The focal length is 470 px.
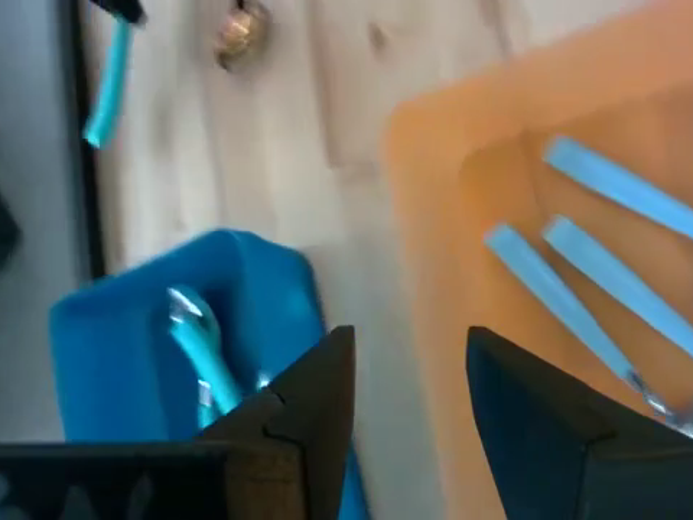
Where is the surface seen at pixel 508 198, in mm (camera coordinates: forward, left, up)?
(235, -83, 31)

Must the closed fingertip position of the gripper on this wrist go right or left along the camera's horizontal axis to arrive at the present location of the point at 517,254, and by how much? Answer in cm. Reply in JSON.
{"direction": "right", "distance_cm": 6.9}

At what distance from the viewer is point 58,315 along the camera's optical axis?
0.328 metres

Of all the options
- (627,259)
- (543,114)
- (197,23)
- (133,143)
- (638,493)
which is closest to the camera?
(638,493)

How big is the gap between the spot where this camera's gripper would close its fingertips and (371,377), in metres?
0.173

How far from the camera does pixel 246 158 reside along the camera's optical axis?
1.078 ft

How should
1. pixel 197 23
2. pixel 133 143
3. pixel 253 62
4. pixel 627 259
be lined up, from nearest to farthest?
pixel 627 259 → pixel 253 62 → pixel 197 23 → pixel 133 143

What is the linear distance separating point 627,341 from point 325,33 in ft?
0.806

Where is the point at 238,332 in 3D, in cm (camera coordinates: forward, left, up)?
(32.6, 7.4, -5.0)

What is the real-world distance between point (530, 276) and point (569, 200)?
4.1cm

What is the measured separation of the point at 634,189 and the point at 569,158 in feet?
0.104

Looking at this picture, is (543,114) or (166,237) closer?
(543,114)

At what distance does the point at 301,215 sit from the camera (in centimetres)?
30.3

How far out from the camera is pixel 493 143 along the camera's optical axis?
240mm

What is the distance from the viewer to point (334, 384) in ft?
0.248

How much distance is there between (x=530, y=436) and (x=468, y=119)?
207mm

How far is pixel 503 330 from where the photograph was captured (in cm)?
23.5

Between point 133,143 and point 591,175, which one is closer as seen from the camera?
point 591,175

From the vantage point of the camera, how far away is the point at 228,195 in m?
0.336

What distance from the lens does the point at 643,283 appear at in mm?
199

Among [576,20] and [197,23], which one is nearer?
[576,20]

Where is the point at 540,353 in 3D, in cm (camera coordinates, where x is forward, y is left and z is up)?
(22.5, -9.6, -4.6)

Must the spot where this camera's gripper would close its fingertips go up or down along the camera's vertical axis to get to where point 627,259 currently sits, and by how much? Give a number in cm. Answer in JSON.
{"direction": "up", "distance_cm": 2.1}

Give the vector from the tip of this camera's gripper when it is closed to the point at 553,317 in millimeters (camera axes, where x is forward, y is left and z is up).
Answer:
(113, -85, -8)

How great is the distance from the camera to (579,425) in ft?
0.199

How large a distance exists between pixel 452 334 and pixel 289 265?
101 millimetres

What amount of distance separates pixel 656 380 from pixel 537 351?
5.1cm
